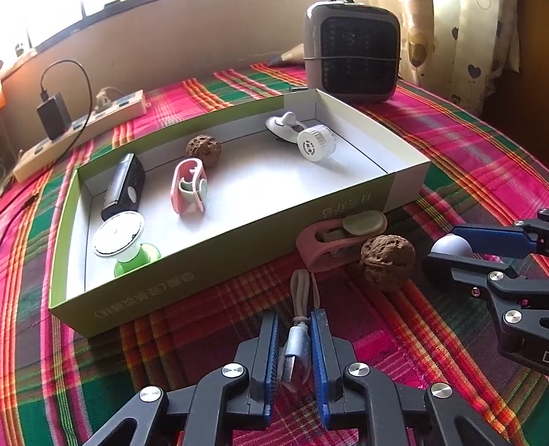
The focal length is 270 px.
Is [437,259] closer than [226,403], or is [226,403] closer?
[226,403]

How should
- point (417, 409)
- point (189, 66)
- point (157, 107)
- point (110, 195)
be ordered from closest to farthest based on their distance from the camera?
1. point (417, 409)
2. point (110, 195)
3. point (157, 107)
4. point (189, 66)

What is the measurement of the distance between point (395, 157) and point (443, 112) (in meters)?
0.223

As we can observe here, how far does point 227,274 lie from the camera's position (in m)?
0.135

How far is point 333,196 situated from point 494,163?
0.229m

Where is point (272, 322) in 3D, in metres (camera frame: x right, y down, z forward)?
(-0.001, 0.040, 0.103)

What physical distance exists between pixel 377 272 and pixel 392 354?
40 millimetres

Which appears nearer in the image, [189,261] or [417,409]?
[417,409]

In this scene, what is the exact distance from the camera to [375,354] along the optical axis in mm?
107

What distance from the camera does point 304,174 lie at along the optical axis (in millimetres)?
199

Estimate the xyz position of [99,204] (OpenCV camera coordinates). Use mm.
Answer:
(-151, -19, 198)

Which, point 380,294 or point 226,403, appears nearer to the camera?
point 226,403

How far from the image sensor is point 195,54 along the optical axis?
47.3 cm

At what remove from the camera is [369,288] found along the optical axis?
0.132m

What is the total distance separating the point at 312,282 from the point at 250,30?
1.892 feet

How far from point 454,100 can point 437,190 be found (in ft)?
2.632

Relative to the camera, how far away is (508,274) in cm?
8.4

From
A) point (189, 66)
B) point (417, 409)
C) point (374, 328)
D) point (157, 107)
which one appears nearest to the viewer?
point (417, 409)

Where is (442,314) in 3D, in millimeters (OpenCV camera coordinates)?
(88, 47, 116)

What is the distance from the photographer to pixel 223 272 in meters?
0.133

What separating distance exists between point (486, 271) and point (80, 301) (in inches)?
7.50

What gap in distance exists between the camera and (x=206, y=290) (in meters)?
0.137

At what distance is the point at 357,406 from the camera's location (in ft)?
0.195
